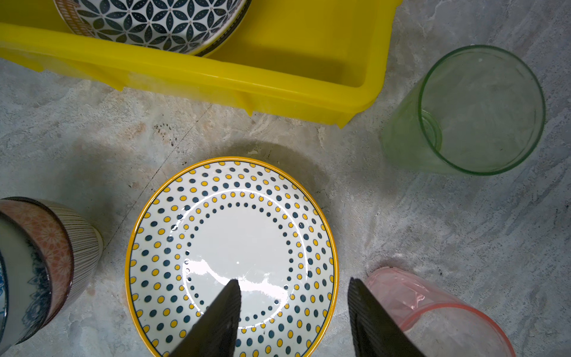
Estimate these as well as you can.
To look directly at the translucent green cup @ (467,84), should a person sharing the camera's viewpoint turn right or left?
A. left B. right
Answer:
B. right
Is the horizontal gap from the translucent green cup @ (467,84) to the left edge bigger than half the image width?
A. yes B. no
Answer:
A. yes
